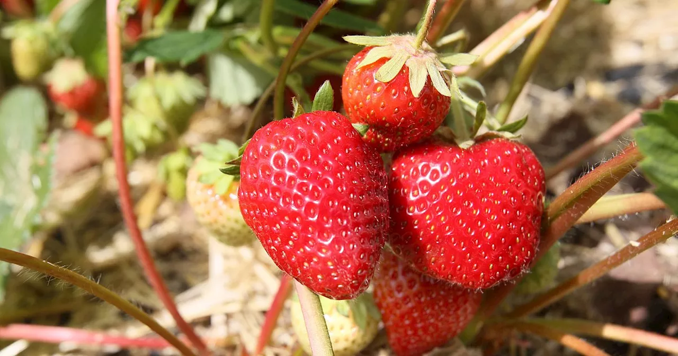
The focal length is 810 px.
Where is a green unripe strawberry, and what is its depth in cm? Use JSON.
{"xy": [217, 195], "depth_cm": 21.0}
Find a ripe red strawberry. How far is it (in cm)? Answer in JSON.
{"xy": [316, 201], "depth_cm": 15.8}
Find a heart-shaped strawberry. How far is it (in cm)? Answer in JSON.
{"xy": [467, 210], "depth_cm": 17.6}
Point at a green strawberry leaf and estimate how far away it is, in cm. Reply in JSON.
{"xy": [176, 46], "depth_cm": 23.4}
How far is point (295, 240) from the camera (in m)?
0.16
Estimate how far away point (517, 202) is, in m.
0.18
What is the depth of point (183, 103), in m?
0.29
